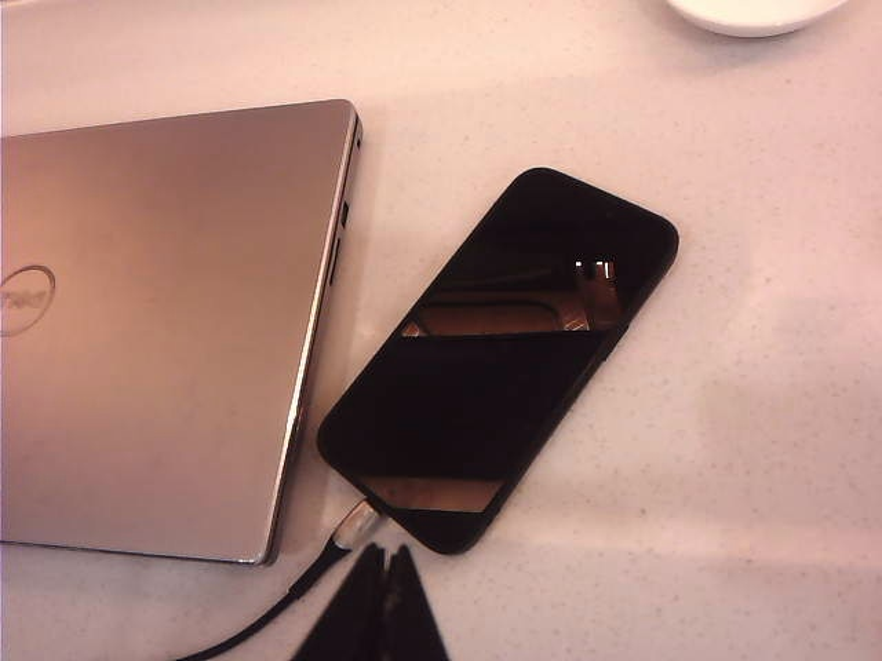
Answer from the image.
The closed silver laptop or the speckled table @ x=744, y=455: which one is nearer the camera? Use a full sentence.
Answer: Depth-wise, of the closed silver laptop and the speckled table, the nearer is the speckled table.
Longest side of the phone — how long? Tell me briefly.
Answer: Tip to tip, the phone measures about 0.164 m.
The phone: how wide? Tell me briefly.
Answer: In reality, the phone is 0.081 m wide.
